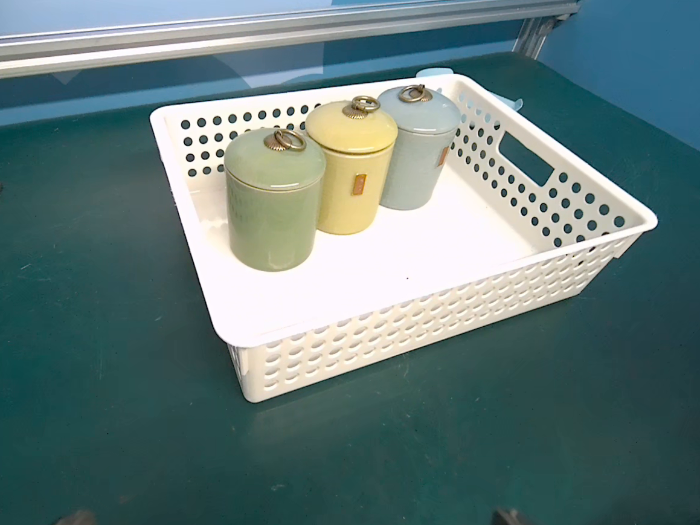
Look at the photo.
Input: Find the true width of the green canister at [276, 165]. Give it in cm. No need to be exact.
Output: Close to 7 cm.
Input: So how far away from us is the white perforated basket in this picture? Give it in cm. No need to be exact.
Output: 39 cm or so.
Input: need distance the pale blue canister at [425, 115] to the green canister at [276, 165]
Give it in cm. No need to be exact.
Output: It's about 15 cm.
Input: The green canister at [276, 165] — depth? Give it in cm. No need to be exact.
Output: Close to 30 cm.
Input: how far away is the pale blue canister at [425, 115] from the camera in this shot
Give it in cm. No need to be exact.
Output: About 35 cm from the camera.
